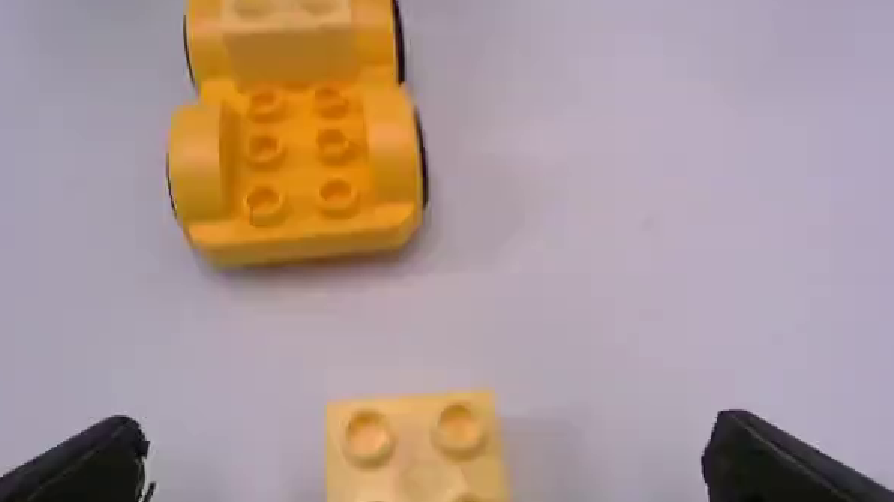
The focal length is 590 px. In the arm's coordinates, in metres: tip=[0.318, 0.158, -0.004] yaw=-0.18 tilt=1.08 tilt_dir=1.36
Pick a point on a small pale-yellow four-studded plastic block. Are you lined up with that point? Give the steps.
Small pale-yellow four-studded plastic block: at (420, 478)
Where the gripper would land if it went straight down: (424, 470)
Gap right in the image ~ -0.001 m
Gap up in the image ~ -0.001 m
Image right, in the arm's axes = (cos(yaw), sin(yaw)) = (cos(-0.18), sin(-0.18)) = (0.984, -0.179)
Image up, in the arm's axes = (-sin(yaw), cos(yaw)) = (0.179, 0.984)
Move = gap right * image right + gap up * image up = -0.001 * (0.984, -0.179) + (-0.001) * (0.179, 0.984) = (-0.001, -0.001) m
Target = tip + move = (0.318, 0.158) + (-0.001, -0.001) = (0.317, 0.157) m
Distance to move = sqrt((-0.001)**2 + (-0.001)**2) = 0.001 m
Lined up (within 0.02 m)? 0.001 < 0.02, so yes
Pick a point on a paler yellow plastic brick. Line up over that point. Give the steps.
Paler yellow plastic brick: at (288, 45)
Where the gripper would land if it went straight down: (424, 470)
Gap right in the image ~ -0.037 m
Gap up in the image ~ 0.102 m
Image right, in the arm's axes = (cos(yaw), sin(yaw)) = (cos(-0.18), sin(-0.18)) = (0.984, -0.179)
Image up, in the arm's axes = (-sin(yaw), cos(yaw)) = (0.179, 0.984)
Move = gap right * image right + gap up * image up = -0.037 * (0.984, -0.179) + 0.102 * (0.179, 0.984) = (-0.018, 0.107) m
Target = tip + move = (0.318, 0.158) + (-0.018, 0.107) = (0.300, 0.265) m
Distance to move = sqrt((-0.018)**2 + 0.107**2) = 0.109 m
Lined up to begin with (within 0.02 m)? 0.109 >= 0.02, so no
